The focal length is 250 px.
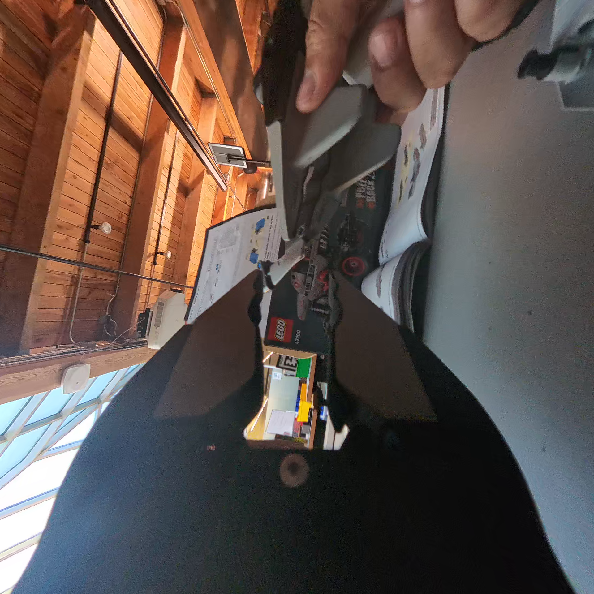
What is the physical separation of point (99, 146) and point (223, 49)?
2630mm

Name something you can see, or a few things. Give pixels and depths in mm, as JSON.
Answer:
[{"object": "assembly", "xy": [286, 260], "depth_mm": 152}, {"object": "black Lego box", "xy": [299, 331], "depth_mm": 320}, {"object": "printed sheet", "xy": [231, 257], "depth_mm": 609}]

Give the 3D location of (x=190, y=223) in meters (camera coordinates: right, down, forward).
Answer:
(-2.069, -1.422, 4.823)

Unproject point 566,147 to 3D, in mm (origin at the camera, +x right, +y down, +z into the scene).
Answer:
(101, -56, 93)

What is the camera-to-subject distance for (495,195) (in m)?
0.128

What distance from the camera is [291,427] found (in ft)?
12.412

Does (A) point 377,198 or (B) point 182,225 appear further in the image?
(B) point 182,225

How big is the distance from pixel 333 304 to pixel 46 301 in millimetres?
3483

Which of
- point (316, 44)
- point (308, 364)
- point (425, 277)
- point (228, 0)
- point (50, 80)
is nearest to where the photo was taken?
point (316, 44)

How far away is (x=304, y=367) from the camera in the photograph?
213.2 centimetres

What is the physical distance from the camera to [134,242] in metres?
3.473

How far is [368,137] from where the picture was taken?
0.468 ft

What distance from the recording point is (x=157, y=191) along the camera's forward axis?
356.5 centimetres

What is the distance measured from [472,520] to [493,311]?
10.3 cm

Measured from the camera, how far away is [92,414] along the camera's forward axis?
4284 mm

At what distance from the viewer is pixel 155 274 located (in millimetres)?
4160

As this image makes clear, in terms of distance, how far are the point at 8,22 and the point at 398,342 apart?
364.3cm

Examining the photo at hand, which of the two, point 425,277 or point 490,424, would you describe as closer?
point 490,424
